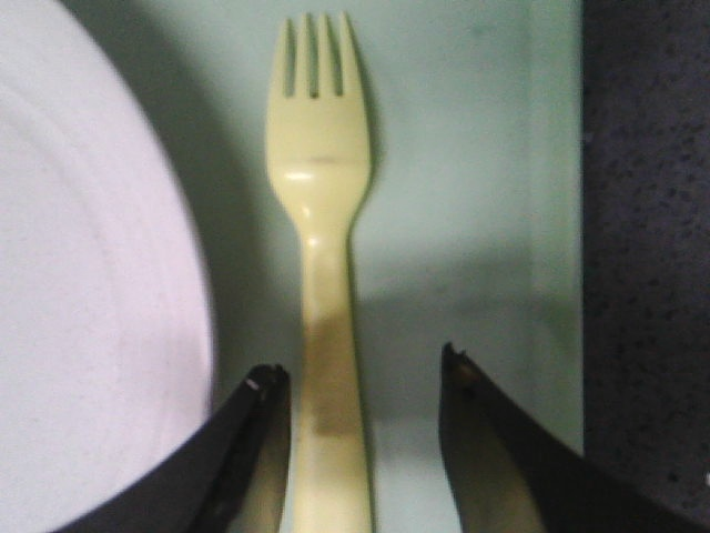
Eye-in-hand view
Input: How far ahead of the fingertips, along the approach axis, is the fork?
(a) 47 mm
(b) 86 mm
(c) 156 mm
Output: a
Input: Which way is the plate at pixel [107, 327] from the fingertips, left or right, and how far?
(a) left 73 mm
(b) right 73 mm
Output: a
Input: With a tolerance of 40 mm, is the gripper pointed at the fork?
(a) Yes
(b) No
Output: b
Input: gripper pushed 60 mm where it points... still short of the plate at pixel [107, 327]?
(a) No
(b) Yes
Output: a
